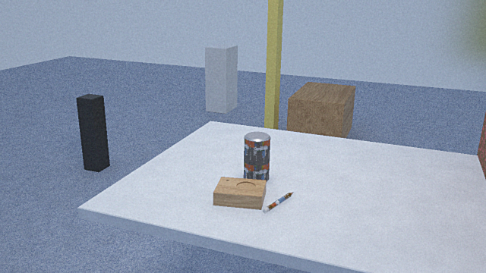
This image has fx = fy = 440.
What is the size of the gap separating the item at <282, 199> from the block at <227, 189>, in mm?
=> 8
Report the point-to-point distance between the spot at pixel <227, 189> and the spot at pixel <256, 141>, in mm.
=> 142
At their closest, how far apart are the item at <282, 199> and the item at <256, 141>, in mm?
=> 83
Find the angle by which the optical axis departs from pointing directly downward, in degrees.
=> 71
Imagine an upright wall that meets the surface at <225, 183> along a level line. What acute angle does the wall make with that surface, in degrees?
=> 90
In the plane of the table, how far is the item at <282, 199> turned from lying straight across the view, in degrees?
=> 52
